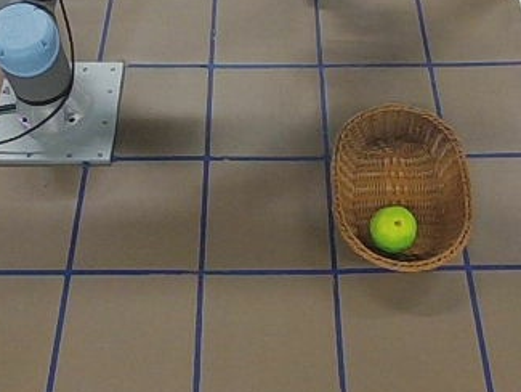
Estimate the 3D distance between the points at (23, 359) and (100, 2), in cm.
82.9
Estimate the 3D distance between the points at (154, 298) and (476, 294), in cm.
56.5
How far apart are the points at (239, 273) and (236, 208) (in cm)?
13.3
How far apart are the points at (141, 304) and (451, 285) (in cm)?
54.5
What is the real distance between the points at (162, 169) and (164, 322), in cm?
30.9
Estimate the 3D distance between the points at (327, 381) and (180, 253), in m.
0.344
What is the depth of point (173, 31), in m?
1.354
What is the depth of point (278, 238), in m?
1.094
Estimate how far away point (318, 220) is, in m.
1.113
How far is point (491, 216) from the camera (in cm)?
111.3
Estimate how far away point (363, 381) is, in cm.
96.8
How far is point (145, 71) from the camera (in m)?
1.295
